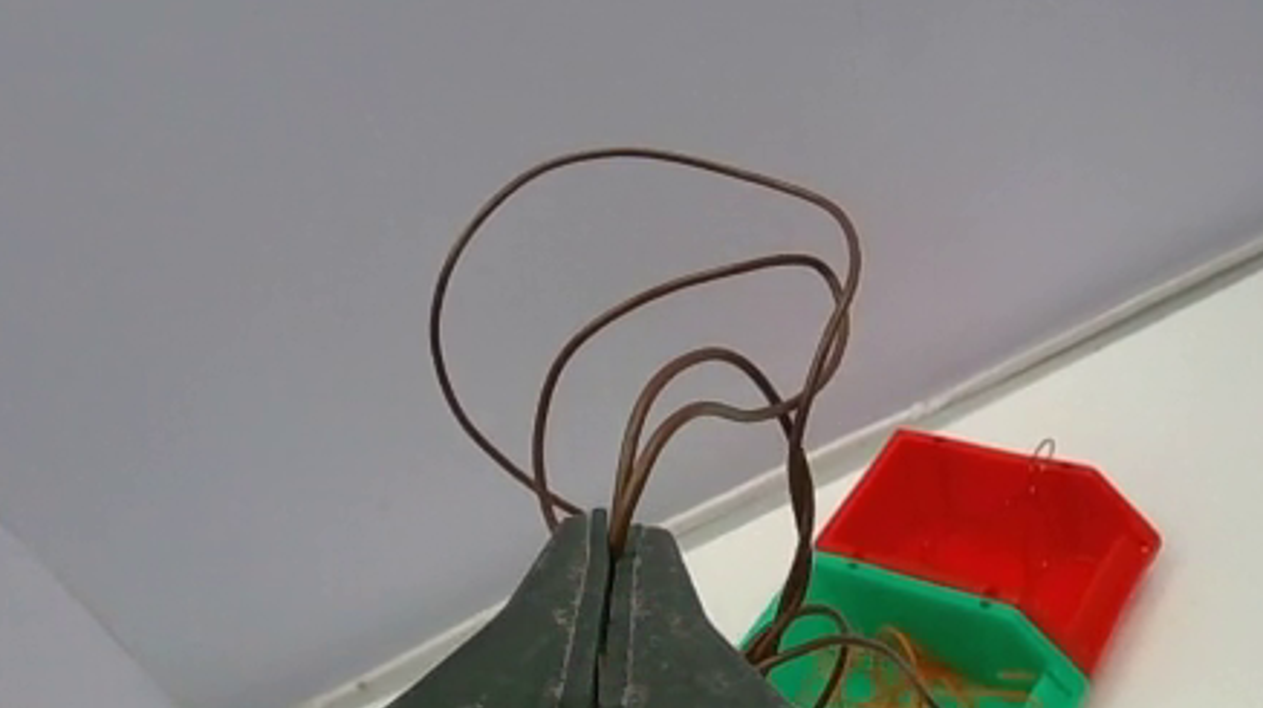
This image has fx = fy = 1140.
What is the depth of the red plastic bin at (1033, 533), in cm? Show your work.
True span ≈ 18.1 cm
Edge pixels: (869, 468), (1134, 592)
Apparent span = √((1134 - 869)² + (592 - 468)²) = 293 px
Distance = focal length × true span / apparent span = 1140 × 18.1 / 293 = 70.4 cm
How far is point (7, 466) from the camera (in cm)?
71.5
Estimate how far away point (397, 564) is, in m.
0.856
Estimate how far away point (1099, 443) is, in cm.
81.8
